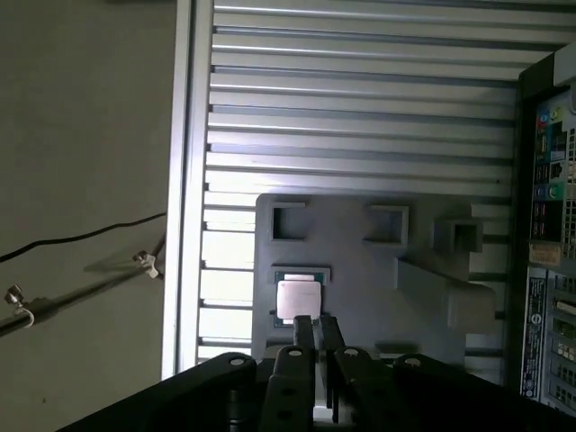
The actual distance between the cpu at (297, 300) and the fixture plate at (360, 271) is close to 7.0 cm.
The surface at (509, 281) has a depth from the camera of 36.0 cm.
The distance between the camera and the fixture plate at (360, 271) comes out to 35.7 cm.
